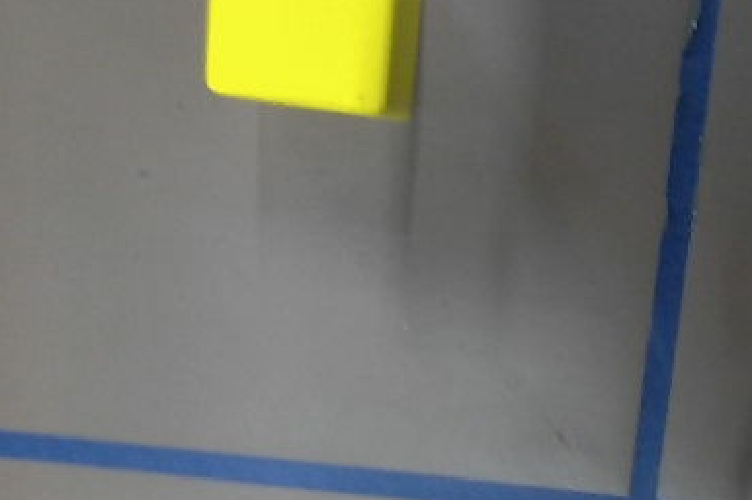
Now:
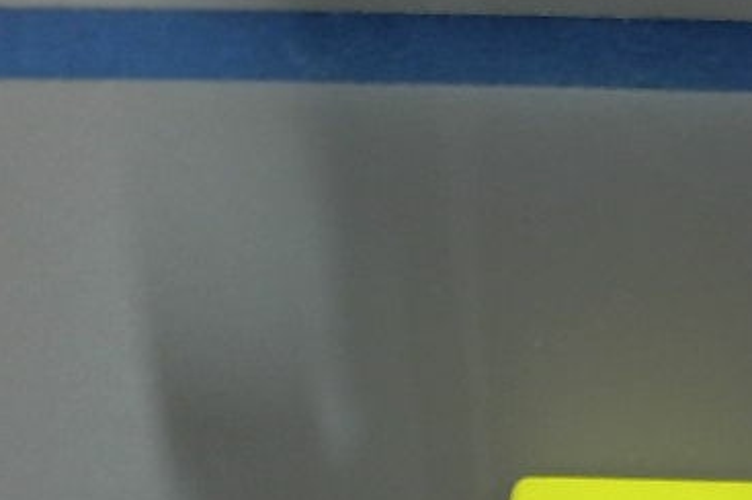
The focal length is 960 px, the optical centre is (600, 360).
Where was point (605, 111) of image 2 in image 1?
out of view
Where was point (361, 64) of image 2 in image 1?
out of view
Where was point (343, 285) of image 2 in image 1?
out of view
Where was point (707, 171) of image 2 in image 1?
out of view
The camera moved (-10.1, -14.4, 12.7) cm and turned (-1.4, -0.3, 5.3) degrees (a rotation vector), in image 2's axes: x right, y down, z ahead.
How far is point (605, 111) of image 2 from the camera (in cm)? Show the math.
In image 1: out of view, so can't triangulate
Estimated depth ≈ 15.2 cm
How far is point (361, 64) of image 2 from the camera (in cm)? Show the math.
In image 1: out of view, so can't triangulate
Estimated depth ≈ 14.8 cm
